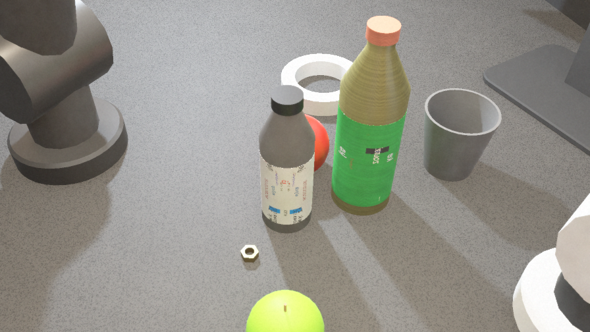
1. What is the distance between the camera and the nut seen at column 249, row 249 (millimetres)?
572
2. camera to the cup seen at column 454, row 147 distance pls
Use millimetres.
605
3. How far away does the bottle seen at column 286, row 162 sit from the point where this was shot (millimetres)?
520
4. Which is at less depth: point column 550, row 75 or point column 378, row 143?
point column 378, row 143
